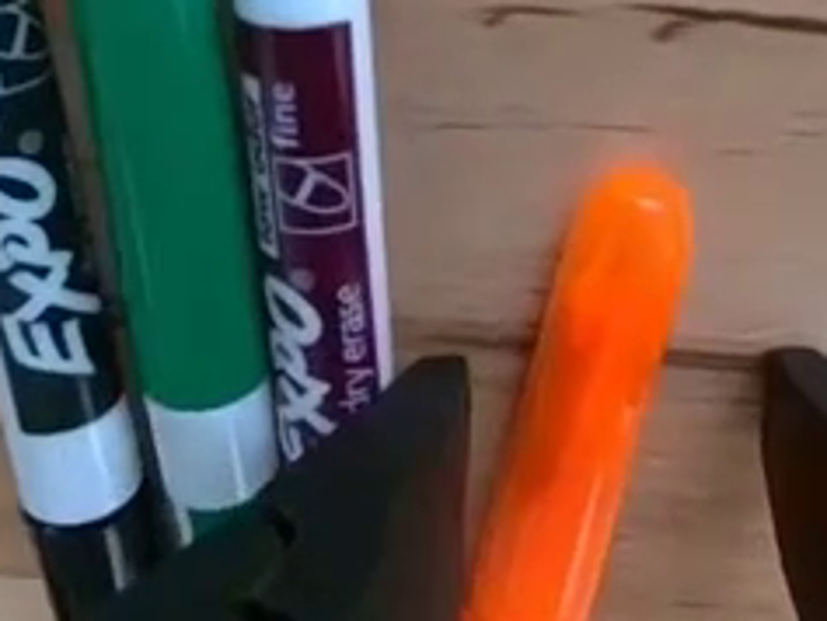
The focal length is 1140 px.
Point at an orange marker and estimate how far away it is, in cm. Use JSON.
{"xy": [619, 284], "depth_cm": 9.7}
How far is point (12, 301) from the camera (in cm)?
9.1
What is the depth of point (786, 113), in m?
0.09
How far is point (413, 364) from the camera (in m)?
0.10
